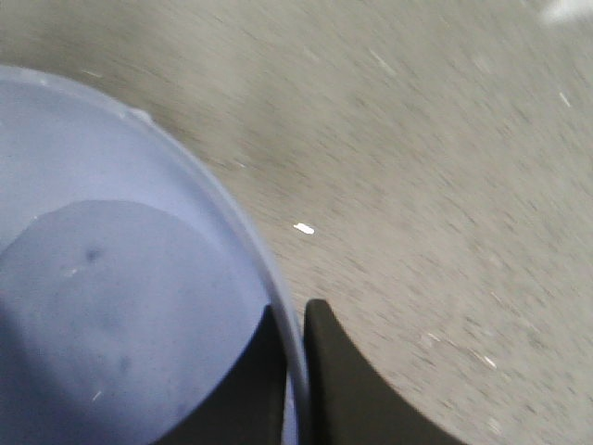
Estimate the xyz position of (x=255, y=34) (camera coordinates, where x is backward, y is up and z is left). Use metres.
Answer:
(-0.328, 0.128, 0.032)

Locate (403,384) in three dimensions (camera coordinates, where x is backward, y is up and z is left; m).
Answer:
(-0.281, -0.105, -0.064)

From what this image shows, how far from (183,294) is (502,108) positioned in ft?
0.843

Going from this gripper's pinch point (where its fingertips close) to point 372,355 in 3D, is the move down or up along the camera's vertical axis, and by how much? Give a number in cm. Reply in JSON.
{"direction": "down", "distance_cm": 5.7}

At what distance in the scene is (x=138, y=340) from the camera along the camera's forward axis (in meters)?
0.152

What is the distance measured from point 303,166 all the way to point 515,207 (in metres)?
0.141

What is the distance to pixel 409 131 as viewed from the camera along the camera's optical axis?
309mm

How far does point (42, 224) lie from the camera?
0.151 metres

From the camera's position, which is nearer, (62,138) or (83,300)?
(62,138)

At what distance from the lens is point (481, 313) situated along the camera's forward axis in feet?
0.936

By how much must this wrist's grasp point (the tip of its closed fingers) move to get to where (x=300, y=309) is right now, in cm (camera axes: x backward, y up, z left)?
(-16.5, -2.8, 0.0)

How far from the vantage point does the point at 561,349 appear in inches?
11.06

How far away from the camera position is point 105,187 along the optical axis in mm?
144

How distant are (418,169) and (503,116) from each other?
0.070 meters

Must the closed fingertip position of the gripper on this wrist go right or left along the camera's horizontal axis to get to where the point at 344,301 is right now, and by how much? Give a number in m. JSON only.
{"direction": "right", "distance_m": 0.027}

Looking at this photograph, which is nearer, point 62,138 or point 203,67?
point 62,138

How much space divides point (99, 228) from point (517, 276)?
248mm

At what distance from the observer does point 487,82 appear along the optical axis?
314 mm

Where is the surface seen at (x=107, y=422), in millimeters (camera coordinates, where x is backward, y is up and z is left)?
(-151, -69, 64)

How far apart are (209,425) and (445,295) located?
0.246 meters

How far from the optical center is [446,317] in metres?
0.285

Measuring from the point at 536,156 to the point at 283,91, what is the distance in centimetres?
17.5

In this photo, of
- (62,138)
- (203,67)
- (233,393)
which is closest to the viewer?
(233,393)

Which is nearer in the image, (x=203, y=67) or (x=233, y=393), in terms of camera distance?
(x=233, y=393)

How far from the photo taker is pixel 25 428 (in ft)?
0.500

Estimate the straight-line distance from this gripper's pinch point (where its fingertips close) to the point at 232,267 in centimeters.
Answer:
4.2

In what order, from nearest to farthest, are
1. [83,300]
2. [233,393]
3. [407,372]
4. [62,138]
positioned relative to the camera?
[233,393], [62,138], [83,300], [407,372]
